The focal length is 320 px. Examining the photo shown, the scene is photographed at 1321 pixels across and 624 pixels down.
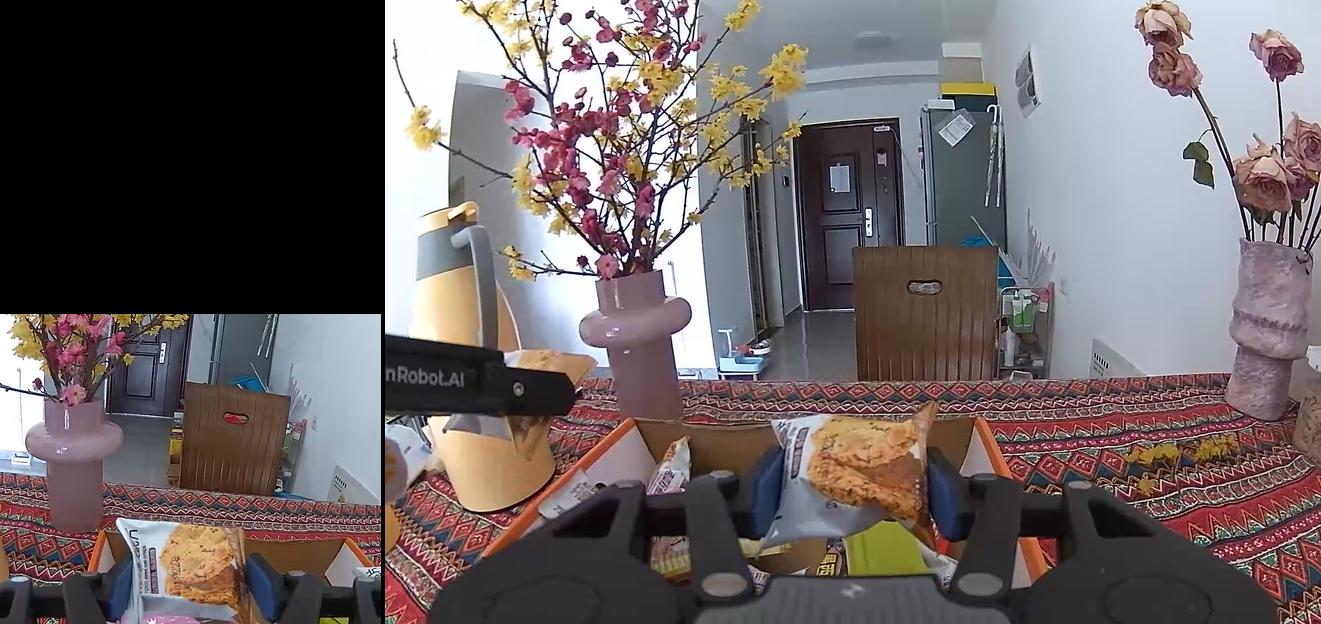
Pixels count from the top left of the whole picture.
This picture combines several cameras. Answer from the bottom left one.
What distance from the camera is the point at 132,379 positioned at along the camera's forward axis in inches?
179.57

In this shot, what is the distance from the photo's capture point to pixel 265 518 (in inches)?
22.70

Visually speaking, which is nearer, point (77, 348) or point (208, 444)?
point (77, 348)

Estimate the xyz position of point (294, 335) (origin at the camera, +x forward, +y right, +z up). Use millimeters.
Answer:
(2275, 811, 1054)

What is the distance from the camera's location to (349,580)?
35.9cm

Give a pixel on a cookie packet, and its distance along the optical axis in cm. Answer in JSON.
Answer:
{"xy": [193, 568], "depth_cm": 13.9}

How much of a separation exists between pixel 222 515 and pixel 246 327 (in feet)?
8.651

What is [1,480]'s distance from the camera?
0.595m

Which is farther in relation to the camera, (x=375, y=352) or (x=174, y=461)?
(x=174, y=461)

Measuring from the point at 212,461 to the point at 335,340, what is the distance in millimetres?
1111

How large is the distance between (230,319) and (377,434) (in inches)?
79.54

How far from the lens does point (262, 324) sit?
274.0 centimetres

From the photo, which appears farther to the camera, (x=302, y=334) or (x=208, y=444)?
(x=302, y=334)

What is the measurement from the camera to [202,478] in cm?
121.5

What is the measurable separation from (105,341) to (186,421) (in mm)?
769

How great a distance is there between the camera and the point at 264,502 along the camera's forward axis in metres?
0.642

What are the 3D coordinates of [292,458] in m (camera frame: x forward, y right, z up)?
(2.056, 0.678, 0.071)

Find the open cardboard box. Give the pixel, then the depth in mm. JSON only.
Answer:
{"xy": [339, 558], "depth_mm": 392}

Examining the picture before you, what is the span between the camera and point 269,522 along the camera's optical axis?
1.851 feet
